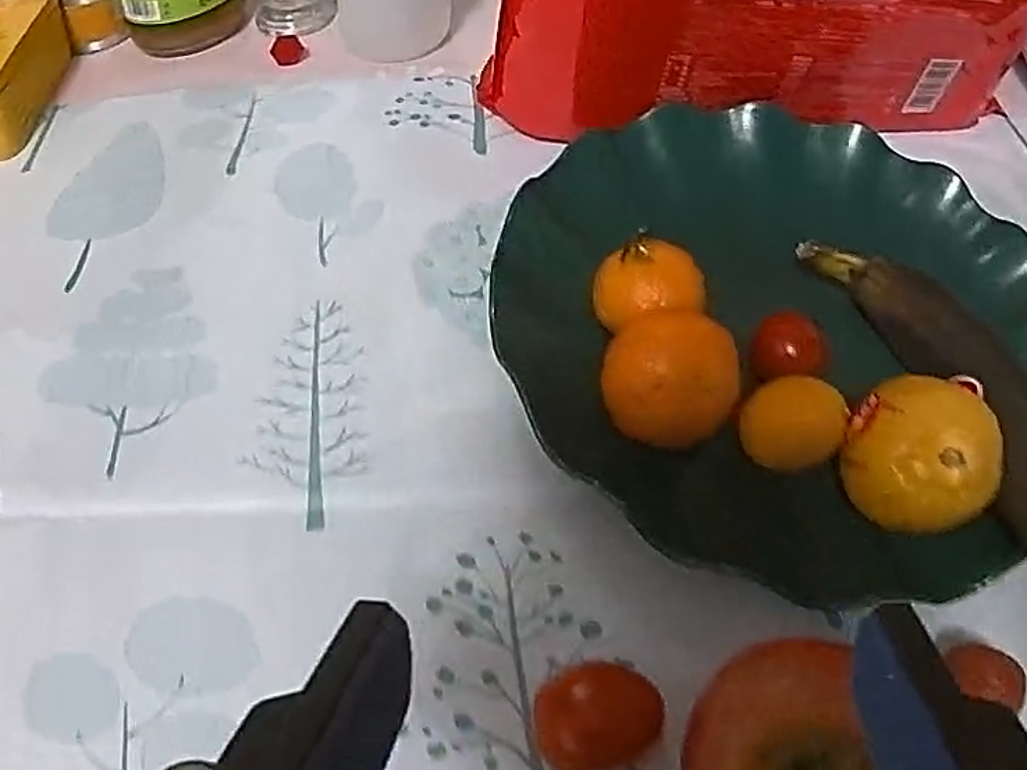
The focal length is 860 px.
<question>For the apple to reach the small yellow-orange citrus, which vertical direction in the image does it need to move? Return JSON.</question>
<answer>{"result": "up"}</answer>
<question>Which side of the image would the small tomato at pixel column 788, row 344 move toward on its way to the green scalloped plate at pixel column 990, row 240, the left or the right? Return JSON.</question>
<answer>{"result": "right"}</answer>
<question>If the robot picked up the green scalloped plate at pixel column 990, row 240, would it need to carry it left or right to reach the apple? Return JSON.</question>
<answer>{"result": "left"}</answer>
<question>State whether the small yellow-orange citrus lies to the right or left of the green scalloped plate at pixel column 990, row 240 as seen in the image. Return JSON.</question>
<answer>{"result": "left"}</answer>
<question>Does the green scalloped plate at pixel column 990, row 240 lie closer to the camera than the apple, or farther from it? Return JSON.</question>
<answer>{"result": "farther"}</answer>
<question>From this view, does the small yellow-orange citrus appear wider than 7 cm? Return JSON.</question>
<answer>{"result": false}</answer>
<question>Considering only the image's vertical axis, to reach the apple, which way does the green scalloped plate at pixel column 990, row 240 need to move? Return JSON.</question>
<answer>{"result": "down"}</answer>
